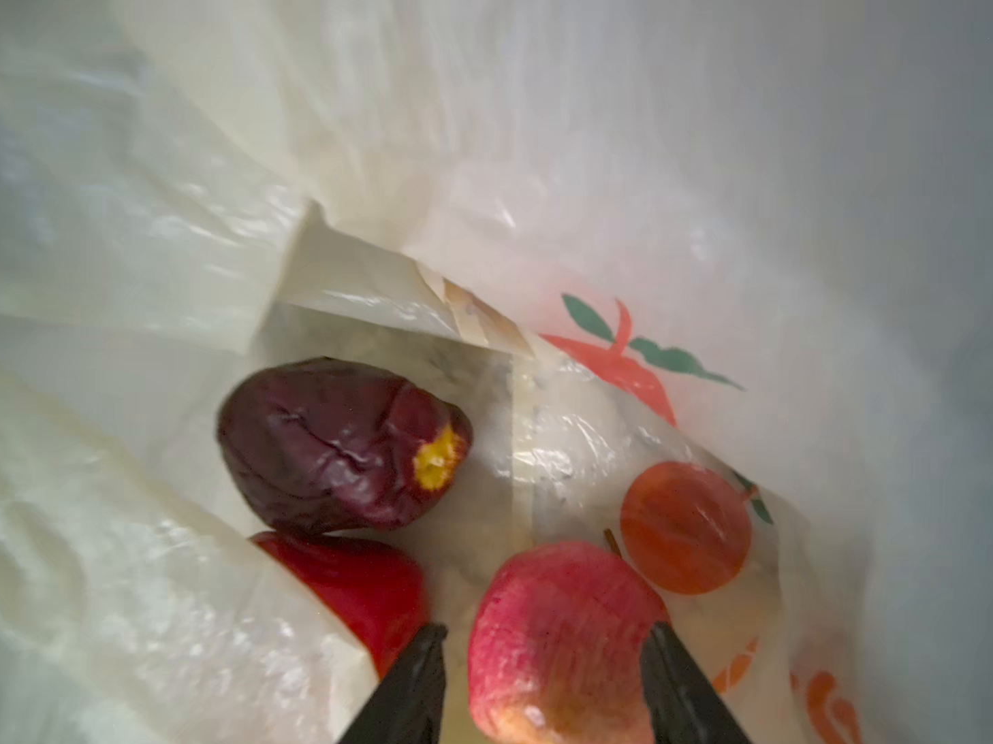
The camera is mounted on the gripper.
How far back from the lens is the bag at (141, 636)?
Approximately 107 millimetres.
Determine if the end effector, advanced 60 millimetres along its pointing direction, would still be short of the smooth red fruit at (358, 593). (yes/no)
No.
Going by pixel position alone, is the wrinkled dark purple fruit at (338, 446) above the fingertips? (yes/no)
Yes.
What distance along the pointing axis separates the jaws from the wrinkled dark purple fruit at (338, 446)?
Approximately 51 millimetres.
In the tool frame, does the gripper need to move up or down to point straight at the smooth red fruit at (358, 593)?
Down.
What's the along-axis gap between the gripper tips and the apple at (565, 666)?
Approximately 10 millimetres.
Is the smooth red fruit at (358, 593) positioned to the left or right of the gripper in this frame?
Left.
